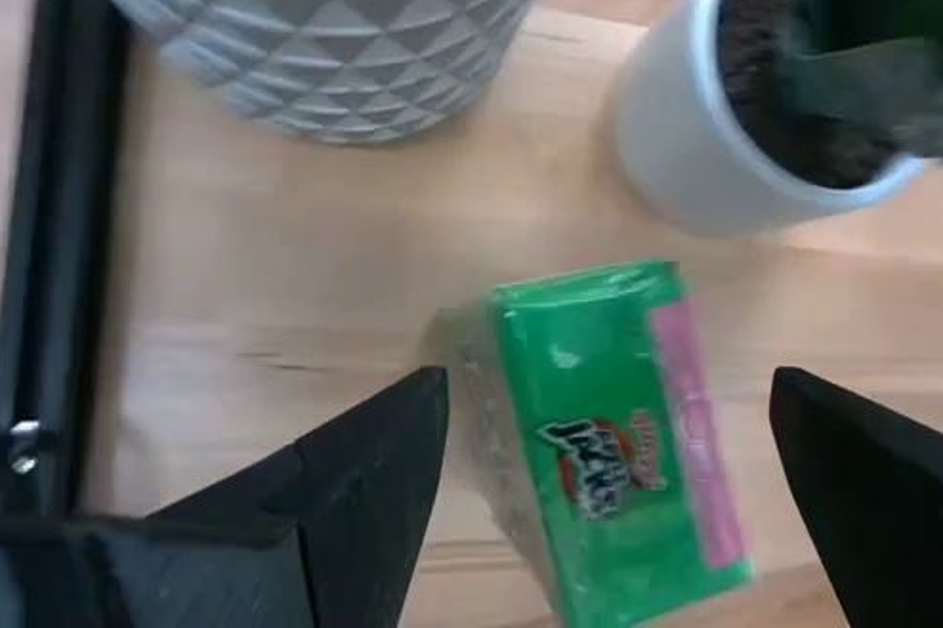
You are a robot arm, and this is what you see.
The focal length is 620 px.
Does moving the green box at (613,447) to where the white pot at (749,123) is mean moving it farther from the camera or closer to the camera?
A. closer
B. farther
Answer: B
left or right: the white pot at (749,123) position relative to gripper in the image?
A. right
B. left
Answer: A
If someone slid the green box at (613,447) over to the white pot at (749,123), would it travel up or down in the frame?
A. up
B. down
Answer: A
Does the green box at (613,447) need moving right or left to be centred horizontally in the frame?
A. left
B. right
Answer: A
